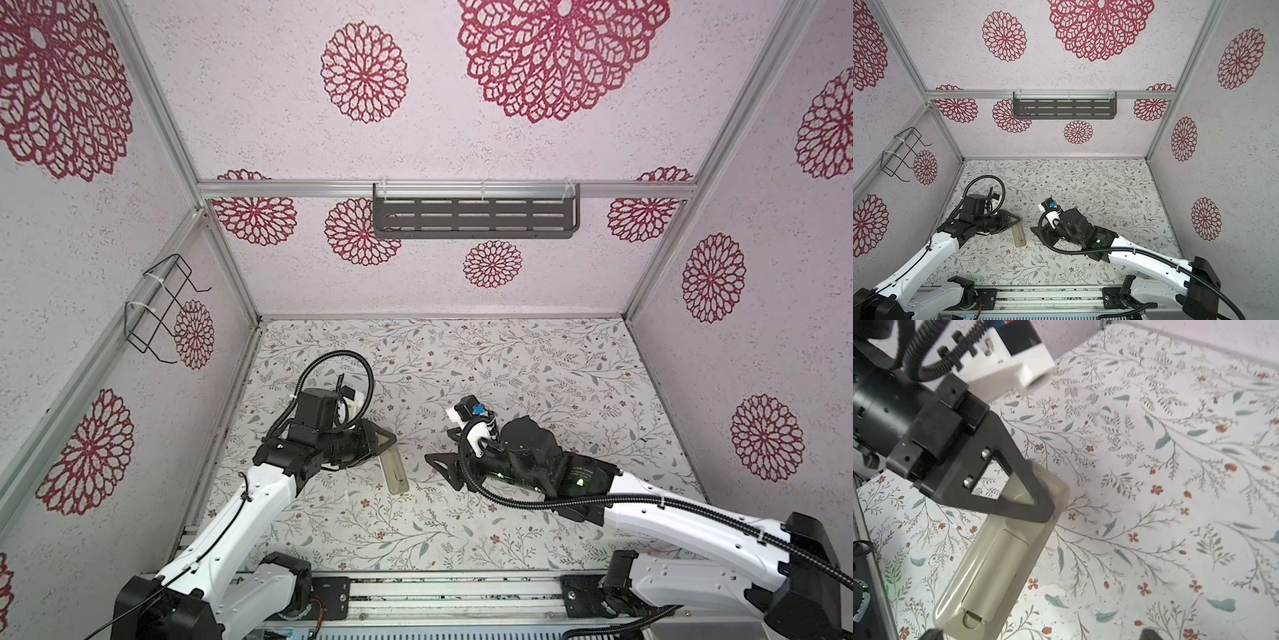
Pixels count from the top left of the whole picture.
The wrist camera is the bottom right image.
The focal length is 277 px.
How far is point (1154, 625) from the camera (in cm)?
29.4
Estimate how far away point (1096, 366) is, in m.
0.606
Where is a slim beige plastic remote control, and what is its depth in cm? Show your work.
Position in the image: (999, 563)
Edges: (974, 539), (1031, 571)
Span in the image = √((1031 - 974)² + (571 - 539)²) = 65 px
Actual span ≈ 4.7 cm
Distance from the camera = focal length · actual span / span in the image = 277 · 4.7 / 65 = 20.0 cm
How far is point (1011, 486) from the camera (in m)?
0.206
